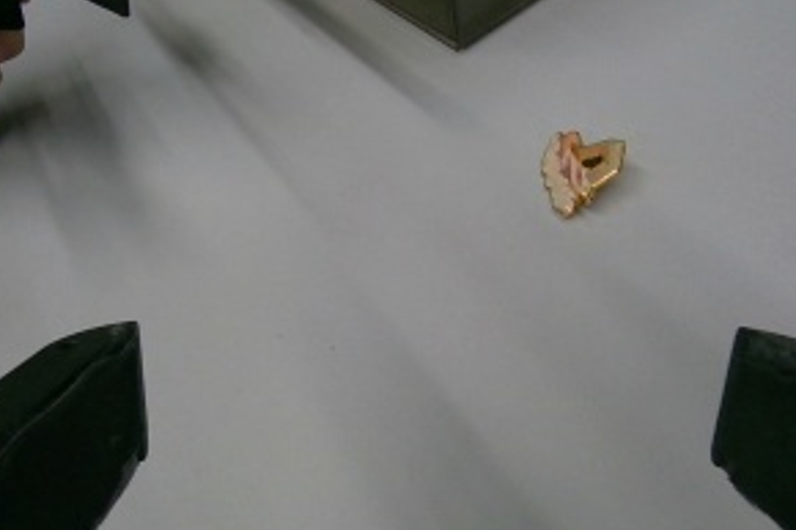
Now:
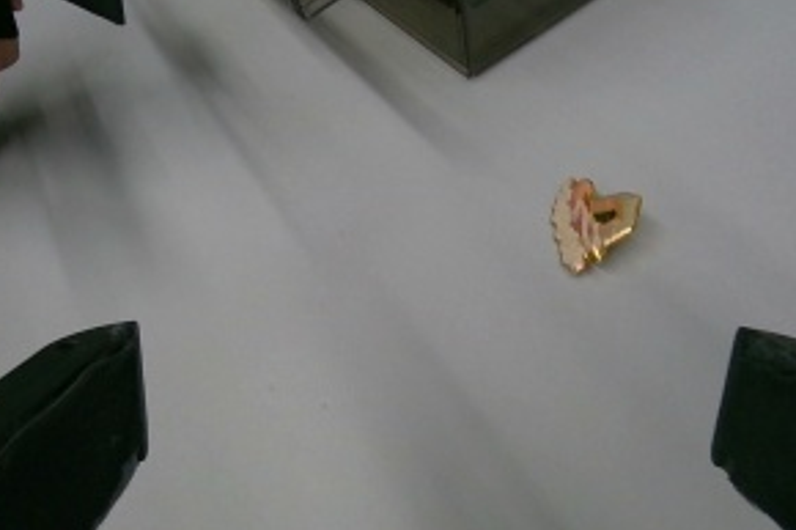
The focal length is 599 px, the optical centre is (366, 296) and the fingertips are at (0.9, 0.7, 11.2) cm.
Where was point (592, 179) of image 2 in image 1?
[578, 131]
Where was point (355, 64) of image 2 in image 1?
[348, 43]
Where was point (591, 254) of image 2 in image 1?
[580, 196]
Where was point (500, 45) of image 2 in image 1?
[487, 20]
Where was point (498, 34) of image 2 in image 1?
[483, 11]
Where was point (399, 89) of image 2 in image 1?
[392, 64]
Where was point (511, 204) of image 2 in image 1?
[504, 160]
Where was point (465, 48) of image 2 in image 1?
[454, 21]
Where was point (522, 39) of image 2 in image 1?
[507, 15]
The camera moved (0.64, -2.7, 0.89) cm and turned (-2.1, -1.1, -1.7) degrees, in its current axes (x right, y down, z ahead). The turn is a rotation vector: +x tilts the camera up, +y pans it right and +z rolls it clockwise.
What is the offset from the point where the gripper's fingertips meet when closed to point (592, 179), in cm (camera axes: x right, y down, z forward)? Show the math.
Same point in image 1: (578, 131)
Lens distortion: small
With the camera's turn undone = (578, 131) rotated by (2.1, 1.1, 1.7) degrees = (599, 113)
Disparity in y = 113 - 179 = -66 px
Pixels from centre = 113 - 296 = -183 px
Depth = (focal length × move down - pixels from centre × move ahead) / disparity = (599 × (-2.7) - (-183) × 0.89) / (-66) = (-1617.3 - (-162.87)) / (-66) = -1454.43 / (-66) = 22.0 cm
Right of the camera = (x - centre x) × depth / focal length = (592 - 366) × 22.0 / 599 = 8.3 cm
Down from the camera = (y - centre y) × depth / focal length = (179 - 296) × 22.0 / 599 = -4.3 cm
Offset = (right, down, depth) - fingertips = (8.3, -4.3, 22.0) - (0.9, 0.7, 11.2) = (7.4, -5.0, 10.8) cm
Between the fingers? no
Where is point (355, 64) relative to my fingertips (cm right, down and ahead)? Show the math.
Same point in image 1: (348, 43)
Lens distortion: small
With the camera's turn undone = (348, 43) rotated by (2.1, 1.1, 1.7) degrees = (367, 17)
Disparity in y = 17 - 64 = -47 px
Pixels from centre = 17 - 296 = -279 px
Depth = (focal length × move down - pixels from centre × move ahead) / disparity = (599 × (-2.7) - (-279) × 0.89) / (-47) = (-1617.3 - (-248.31)) / (-47) = -1368.99 / (-47) = 29.1 cm
Right of the camera = (x - centre x) × depth / focal length = (355 - 366) × 29.1 / 599 = -0.5 cm
Down from the camera = (y - centre y) × depth / focal length = (64 - 296) × 29.1 / 599 = -11.3 cm
Offset = (right, down, depth) - fingertips = (-0.5, -11.3, 29.1) - (0.9, 0.7, 11.2) = (-1.4, -12.0, 17.9) cm
Between the fingers? no
